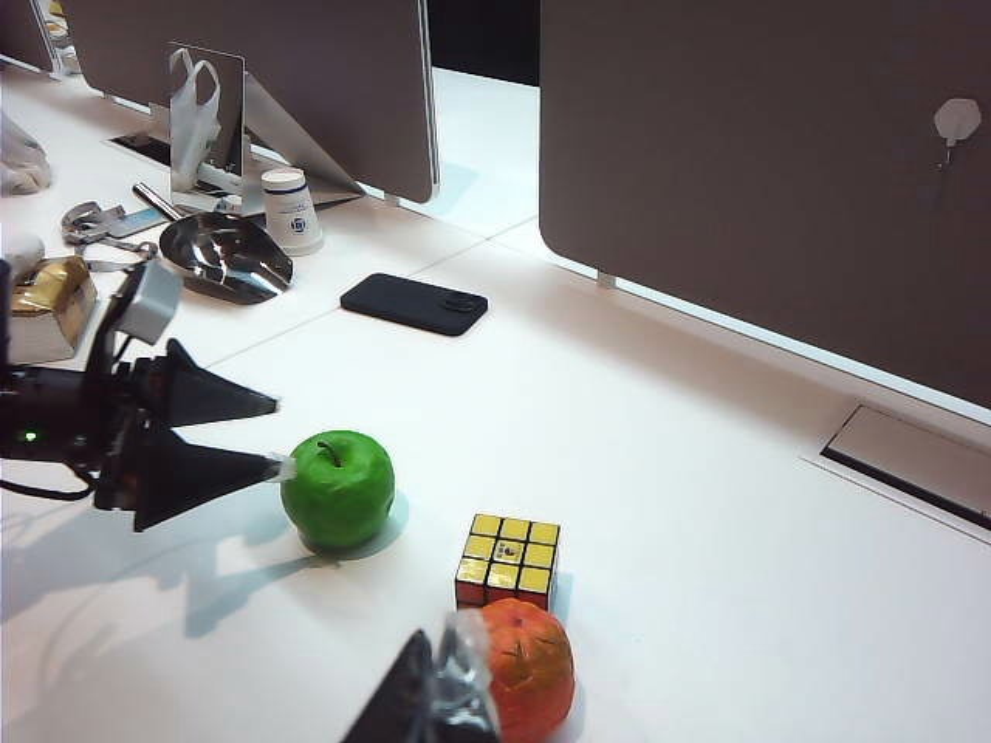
[request] Suppose a sound pulse were emitted from the camera. Which would it hit sooner, the fruit at (338, 496) or the black phone?
[reply] the fruit
[request] Suppose the fruit at (338, 496) gets nudged to the left in the picture; would it end up more centred?
[reply] no
[request] If a grayscale depth render shows close things white and distant things black, which would be whiter, the fruit at (338, 496) or the black phone?
[reply] the fruit
[request] Counting items across the picture from one side, which side, left or right, should you count from for the cube at (511, 553) to be counted before the fruit at (338, 496)?
[reply] right
